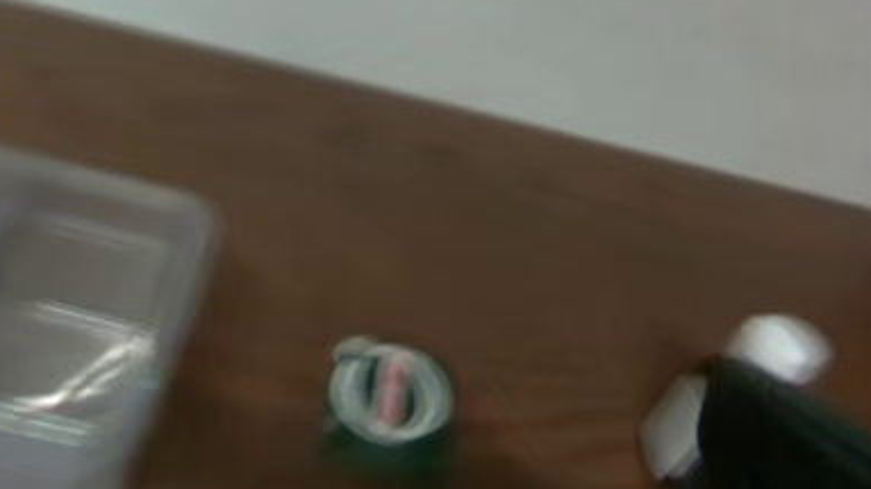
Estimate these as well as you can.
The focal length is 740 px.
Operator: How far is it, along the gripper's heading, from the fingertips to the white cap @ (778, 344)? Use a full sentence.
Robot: Looking down the gripper's axis, the fingertips are behind the white cap @ (778, 344) by 20.6 cm.
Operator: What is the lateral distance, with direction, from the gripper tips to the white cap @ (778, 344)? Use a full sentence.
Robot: Centering the tool tip on the white cap @ (778, 344) calls for a sideways translation of 21.0 cm right.
